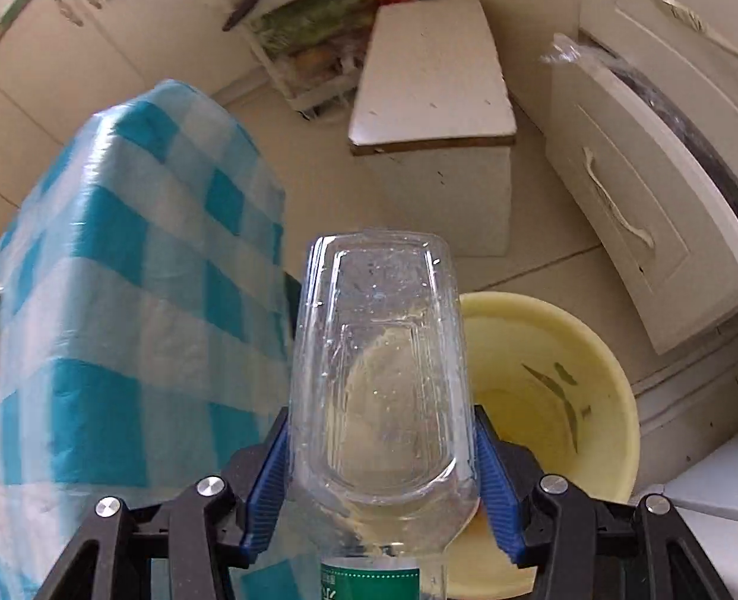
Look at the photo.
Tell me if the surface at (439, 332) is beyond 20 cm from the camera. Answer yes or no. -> No.
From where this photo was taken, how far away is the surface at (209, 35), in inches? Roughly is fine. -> 27 in.
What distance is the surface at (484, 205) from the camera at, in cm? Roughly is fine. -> 43 cm.
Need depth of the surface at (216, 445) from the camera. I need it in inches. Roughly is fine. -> 8 in.
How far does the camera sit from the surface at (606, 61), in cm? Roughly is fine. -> 25 cm.
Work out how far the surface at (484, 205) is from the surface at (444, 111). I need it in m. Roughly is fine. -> 0.14 m.
